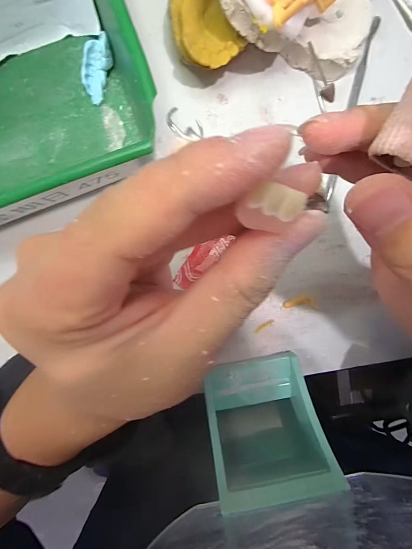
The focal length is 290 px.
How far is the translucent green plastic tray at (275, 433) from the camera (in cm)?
24.0
